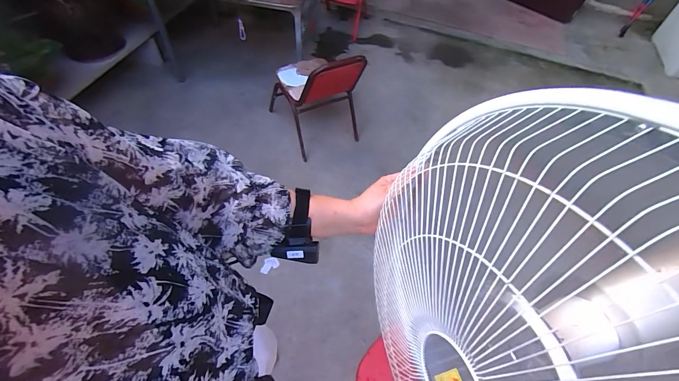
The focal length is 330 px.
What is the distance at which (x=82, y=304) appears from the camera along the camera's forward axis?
21.6cm

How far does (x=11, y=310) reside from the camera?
0.613 feet

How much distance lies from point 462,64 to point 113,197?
96.56 inches

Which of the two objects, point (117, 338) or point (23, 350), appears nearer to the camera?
point (23, 350)

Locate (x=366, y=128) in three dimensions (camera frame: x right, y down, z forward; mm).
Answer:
(161, -372, 1954)

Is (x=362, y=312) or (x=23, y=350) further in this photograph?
(x=362, y=312)

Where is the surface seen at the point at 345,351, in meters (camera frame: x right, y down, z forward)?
(0.023, 0.597, 1.214)

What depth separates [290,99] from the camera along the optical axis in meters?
1.581

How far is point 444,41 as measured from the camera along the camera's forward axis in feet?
7.932

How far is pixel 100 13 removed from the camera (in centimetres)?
159.7

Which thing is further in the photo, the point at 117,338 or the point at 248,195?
the point at 248,195

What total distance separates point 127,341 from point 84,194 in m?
0.111

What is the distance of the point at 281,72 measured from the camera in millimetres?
1658

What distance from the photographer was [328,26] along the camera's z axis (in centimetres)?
256.9

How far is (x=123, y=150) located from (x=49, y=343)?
0.155m

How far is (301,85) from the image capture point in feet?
5.361

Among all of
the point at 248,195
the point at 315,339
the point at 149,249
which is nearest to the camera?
the point at 149,249

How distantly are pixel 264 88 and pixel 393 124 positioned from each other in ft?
2.711

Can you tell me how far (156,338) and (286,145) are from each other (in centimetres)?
169.6

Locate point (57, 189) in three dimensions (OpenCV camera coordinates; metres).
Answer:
(-0.193, -0.001, 0.225)

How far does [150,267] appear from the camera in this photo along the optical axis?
258 mm

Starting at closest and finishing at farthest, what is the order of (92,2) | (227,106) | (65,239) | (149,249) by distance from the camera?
(65,239)
(149,249)
(92,2)
(227,106)

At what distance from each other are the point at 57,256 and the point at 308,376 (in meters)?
1.159
